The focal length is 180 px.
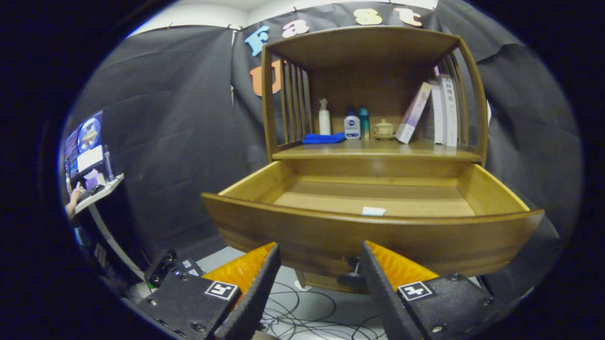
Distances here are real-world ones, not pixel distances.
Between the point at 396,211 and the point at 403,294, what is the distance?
1.016 ft

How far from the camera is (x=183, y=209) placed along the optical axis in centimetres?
91.3

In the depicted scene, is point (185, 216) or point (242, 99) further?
point (242, 99)

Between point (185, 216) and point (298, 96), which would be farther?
point (185, 216)

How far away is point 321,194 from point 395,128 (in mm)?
444

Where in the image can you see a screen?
(84, 146)

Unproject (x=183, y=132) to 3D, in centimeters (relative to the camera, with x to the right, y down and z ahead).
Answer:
(-76.5, -27.3, 89.2)

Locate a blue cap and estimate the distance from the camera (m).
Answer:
[351,112], 0.637 m

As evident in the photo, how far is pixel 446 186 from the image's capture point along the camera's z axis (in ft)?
1.205

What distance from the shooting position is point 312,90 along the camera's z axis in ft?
2.292

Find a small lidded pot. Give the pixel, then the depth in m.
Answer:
(383, 130), 0.569 m

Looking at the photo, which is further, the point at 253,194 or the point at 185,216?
the point at 185,216

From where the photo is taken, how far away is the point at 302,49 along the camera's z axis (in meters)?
0.441

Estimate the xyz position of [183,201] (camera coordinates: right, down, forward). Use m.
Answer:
(-0.780, 0.214, 0.917)

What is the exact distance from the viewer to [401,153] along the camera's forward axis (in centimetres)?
33.5

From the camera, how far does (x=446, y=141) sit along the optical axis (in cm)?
39.3

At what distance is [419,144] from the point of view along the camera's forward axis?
0.443m

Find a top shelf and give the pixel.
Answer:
(363, 40)

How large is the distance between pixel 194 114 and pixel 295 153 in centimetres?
93.7

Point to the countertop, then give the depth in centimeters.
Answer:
(376, 150), 38.9 centimeters

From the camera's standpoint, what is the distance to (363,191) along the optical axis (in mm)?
443

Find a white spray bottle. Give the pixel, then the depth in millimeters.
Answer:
(324, 118), 674 millimeters

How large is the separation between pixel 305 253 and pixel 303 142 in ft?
1.599
